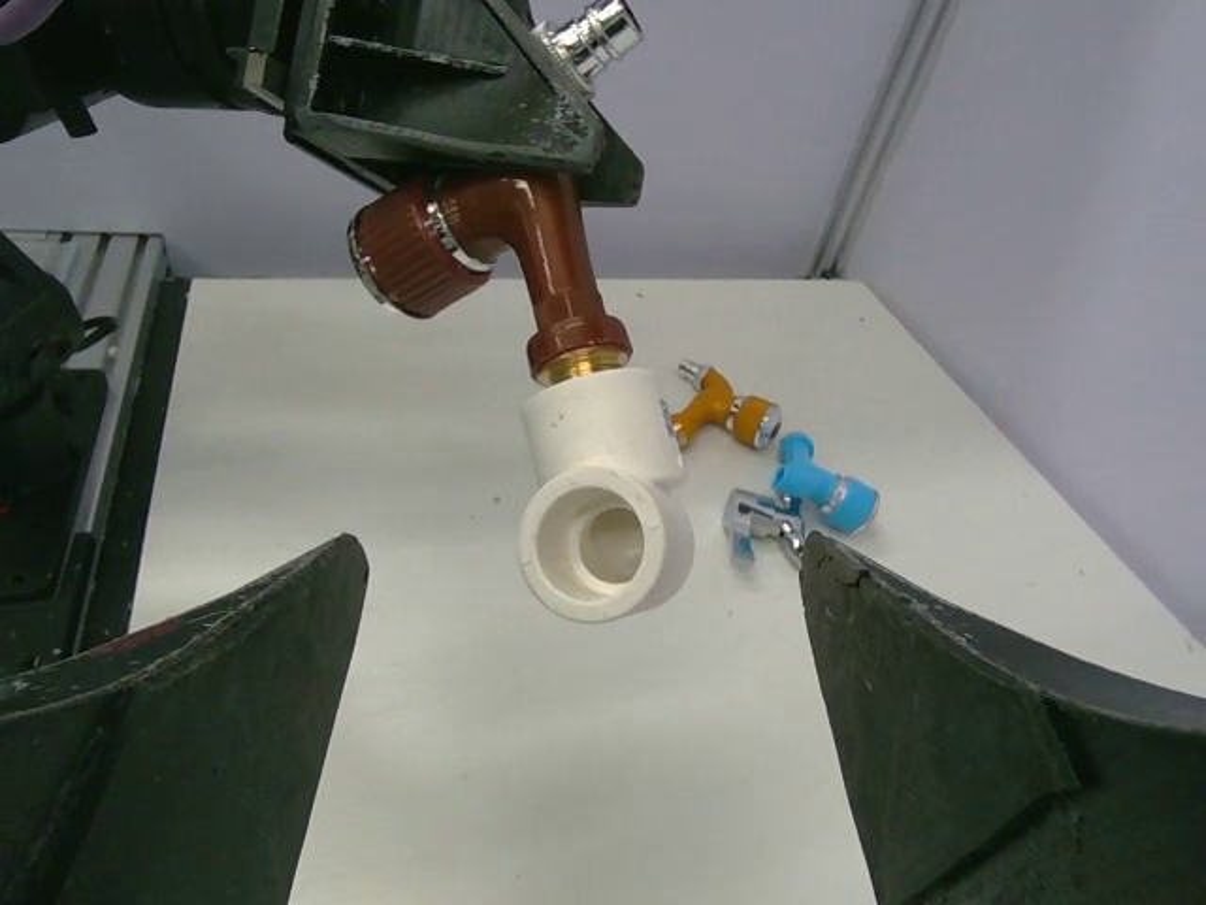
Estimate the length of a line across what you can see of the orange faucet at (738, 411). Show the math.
Actual size ≈ 7.3 cm
Endpoints: (689, 404), (780, 417)
Size in the image = sqrt((780 - 689)^2 + (417 - 404)^2) = 92 px
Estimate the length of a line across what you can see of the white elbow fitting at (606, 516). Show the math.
Actual size ≈ 5.9 cm
Endpoints: (606, 372), (606, 619)
Size in the image = 619 - 372 = 247 px
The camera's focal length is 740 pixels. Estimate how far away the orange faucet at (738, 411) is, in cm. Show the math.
Distance from the camera = focal length * actual size / size in the image = 740 * 7.3 / 92 = 58.7 cm
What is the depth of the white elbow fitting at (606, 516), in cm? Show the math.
Distance from the camera = focal length * actual size / size in the image = 740 * 5.9 / 247 = 17.7 cm
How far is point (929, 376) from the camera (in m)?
0.737
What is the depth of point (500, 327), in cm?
67.0
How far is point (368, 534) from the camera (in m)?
0.478
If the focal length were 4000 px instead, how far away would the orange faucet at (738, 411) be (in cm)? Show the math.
Distance from the camera = focal length * actual size / size in the image = 4000 * 7.3 / 92 = 317.4 cm
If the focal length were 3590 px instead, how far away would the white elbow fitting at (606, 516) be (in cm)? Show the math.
Distance from the camera = focal length * actual size / size in the image = 3590 * 5.9 / 247 = 85.8 cm
